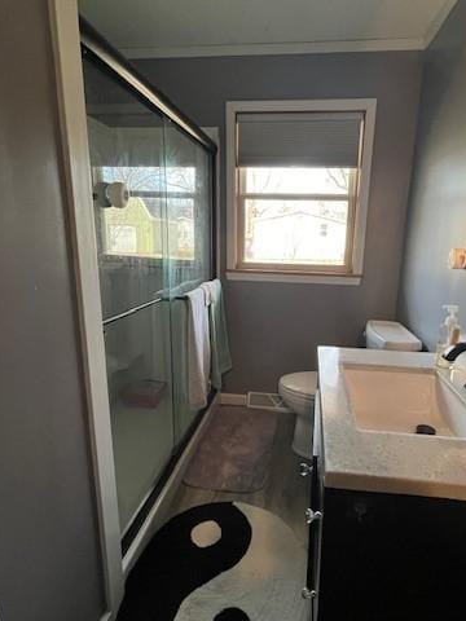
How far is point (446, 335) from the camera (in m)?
1.263
